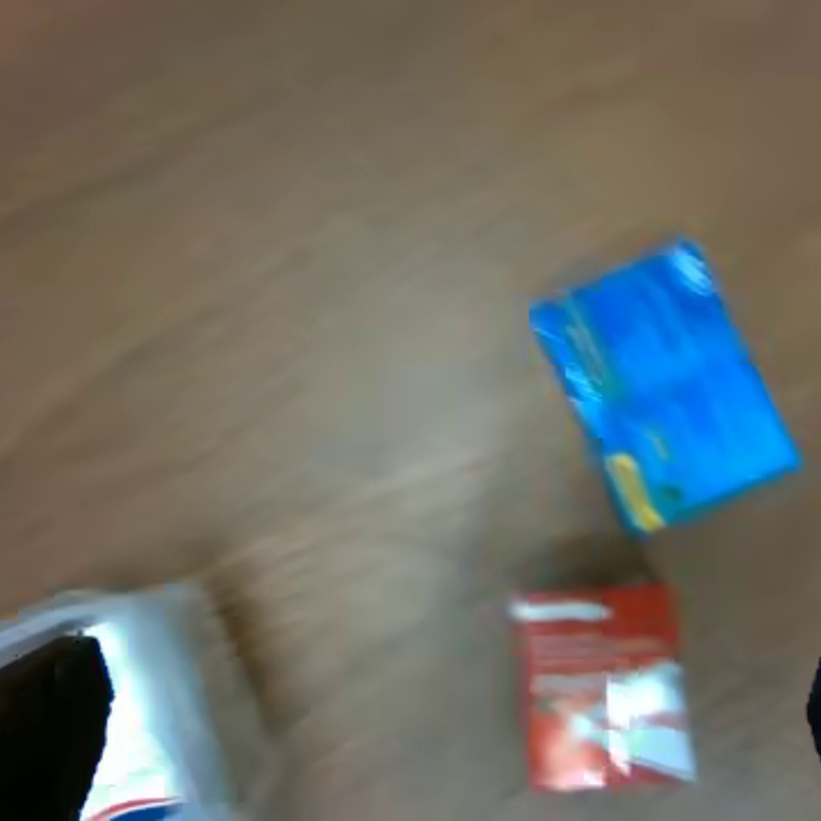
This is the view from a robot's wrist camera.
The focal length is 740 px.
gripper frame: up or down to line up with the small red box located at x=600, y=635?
Down
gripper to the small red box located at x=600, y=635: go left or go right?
Right
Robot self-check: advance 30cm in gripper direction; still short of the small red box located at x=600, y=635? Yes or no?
No
